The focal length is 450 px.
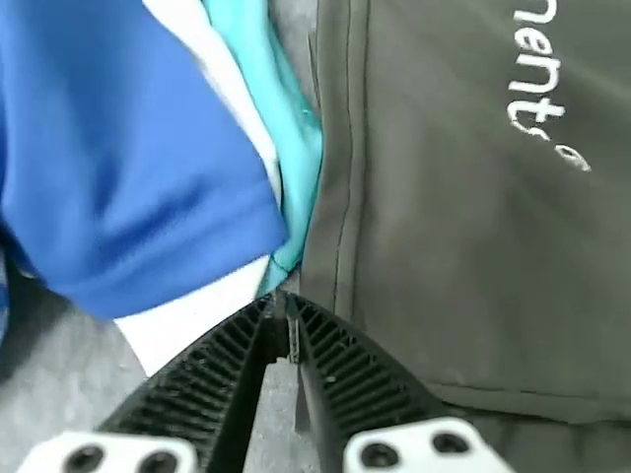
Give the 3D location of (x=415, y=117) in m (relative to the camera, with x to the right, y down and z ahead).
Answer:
(0.035, -0.035, 0.141)

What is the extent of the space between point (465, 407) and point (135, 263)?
0.334 ft

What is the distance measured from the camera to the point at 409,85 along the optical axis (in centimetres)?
14.3

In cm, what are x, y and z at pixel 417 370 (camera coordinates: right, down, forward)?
(3.3, 4.1, 13.2)

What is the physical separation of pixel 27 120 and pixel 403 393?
10.3cm

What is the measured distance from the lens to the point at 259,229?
119 millimetres

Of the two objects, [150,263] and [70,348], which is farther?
[70,348]

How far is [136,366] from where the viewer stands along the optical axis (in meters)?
0.145

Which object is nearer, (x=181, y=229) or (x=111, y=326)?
(x=181, y=229)

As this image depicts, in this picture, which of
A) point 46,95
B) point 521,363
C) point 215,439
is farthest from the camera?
point 521,363

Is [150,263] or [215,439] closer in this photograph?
[215,439]

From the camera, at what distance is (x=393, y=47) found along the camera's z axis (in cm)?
14.5

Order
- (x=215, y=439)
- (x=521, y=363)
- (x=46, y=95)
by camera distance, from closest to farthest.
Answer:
(x=215, y=439) < (x=46, y=95) < (x=521, y=363)

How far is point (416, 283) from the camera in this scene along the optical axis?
13.5 centimetres

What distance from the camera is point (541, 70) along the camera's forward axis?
0.487 feet

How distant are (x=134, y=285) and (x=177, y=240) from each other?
0.058ft

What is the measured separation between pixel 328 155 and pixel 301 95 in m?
0.027

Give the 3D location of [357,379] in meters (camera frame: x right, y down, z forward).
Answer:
(0.010, 0.029, 0.089)

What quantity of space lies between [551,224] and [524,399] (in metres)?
0.054

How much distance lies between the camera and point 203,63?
12.8cm

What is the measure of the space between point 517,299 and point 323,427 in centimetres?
8.4

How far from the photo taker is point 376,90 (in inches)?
5.57

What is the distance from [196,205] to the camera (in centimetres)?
11.6
